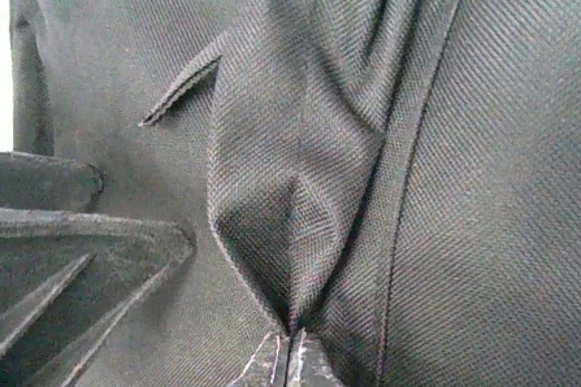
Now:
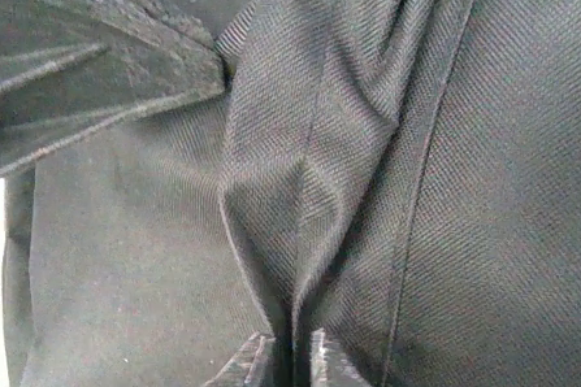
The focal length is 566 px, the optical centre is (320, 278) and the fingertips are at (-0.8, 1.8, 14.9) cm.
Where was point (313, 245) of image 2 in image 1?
[308, 263]
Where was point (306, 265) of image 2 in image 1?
[300, 283]
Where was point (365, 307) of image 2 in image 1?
[353, 320]
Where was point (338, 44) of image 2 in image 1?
[319, 52]
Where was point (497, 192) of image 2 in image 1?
[482, 203]
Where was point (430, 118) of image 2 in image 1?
[414, 123]
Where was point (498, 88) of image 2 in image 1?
[482, 87]
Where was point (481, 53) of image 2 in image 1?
[465, 50]
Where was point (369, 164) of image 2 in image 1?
[362, 178]
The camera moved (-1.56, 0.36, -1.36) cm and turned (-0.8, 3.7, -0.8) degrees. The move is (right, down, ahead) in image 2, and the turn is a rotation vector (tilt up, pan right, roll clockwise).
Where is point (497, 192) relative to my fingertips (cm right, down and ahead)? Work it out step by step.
Match in image 1: (482, 203)
Lens distortion: small
Corrected for the turn = (482, 203) rotated by (0.8, -3.7, 0.8) degrees = (444, 198)
Shift in x = 444 − 497 = -53 px
Pixels from centre = 444 − 320 = 124 px
Depth = (focal length × move right − pixels from centre × move ahead) ÷ shift = (566 × (-1.56) − 124 × (-1.36)) ÷ (-53) = (-882.96 − (-168.64)) ÷ (-53) = -714.32 ÷ (-53) = 13.5 cm
Right of the camera = (x − centre x) × depth ÷ focal length = (497 − 320) × 13.5 ÷ 566 = 4.2 cm
Down from the camera = (y − centre y) × depth ÷ focal length = (192 − 278) × 13.5 ÷ 566 = -2.1 cm
Offset = (right, down, depth) − fingertips = (4.2, -2.1, 13.5) − (-0.8, 1.8, 14.9) = (5.0, -3.9, -1.4) cm
Is that point where the fingertips would close? no
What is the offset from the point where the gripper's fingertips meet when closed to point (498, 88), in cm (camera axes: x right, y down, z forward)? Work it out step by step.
Match in image 1: (482, 87)
Lens distortion: small
Corrected for the turn = (482, 87) rotated by (0.8, -3.7, 0.8) degrees = (446, 83)
Shift in x = 446 − 498 = -52 px
Pixels from centre = 446 − 320 = 126 px
Depth = (focal length × move right − pixels from centre × move ahead) ÷ shift = (566 × (-1.56) − 126 × (-1.36)) ÷ (-52) = (-882.96 − (-171.36)) ÷ (-52) = -711.6 ÷ (-52) = 13.7 cm
Right of the camera = (x − centre x) × depth ÷ focal length = (498 − 320) × 13.7 ÷ 566 = 4.3 cm
Down from the camera = (y − centre y) × depth ÷ focal length = (88 − 278) × 13.7 ÷ 566 = -4.6 cm
Offset = (right, down, depth) − fingertips = (4.3, -4.6, 13.7) − (-0.8, 1.8, 14.9) = (5.1, -6.4, -1.2) cm
Is that point where the fingertips would close? no
